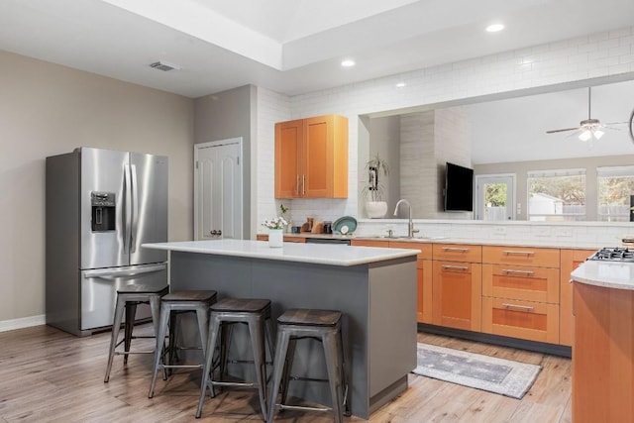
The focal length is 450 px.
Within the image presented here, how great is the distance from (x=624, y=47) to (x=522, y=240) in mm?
1792

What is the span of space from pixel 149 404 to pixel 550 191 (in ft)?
31.2

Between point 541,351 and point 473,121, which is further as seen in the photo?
point 473,121

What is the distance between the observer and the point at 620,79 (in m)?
3.75

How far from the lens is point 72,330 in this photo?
13.8 feet

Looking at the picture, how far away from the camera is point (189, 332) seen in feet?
11.1

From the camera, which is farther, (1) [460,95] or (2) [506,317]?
(1) [460,95]

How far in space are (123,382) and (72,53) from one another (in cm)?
319

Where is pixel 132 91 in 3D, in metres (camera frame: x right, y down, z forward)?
(-2.19, -1.42, 5.30)

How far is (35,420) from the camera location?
249 centimetres

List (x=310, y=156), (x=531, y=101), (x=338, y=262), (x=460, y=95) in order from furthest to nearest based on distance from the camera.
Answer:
(x=531, y=101) > (x=310, y=156) > (x=460, y=95) > (x=338, y=262)

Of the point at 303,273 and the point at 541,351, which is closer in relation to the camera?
the point at 303,273

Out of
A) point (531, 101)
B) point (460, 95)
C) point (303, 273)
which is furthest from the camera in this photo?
point (531, 101)

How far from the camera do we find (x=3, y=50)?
4266 mm

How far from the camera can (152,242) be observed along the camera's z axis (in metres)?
4.72

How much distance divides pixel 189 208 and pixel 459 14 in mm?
3991

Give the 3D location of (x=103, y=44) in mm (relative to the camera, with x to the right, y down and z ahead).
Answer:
(-1953, -1531, 4090)

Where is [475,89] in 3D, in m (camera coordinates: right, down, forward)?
(1.54, -1.19, 4.35)

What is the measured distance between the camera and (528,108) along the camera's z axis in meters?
8.26

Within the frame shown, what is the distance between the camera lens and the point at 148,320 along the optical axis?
4.74 meters

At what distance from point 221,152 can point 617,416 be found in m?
4.81

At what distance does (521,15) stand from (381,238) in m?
2.27

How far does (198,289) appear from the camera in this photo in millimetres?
3412
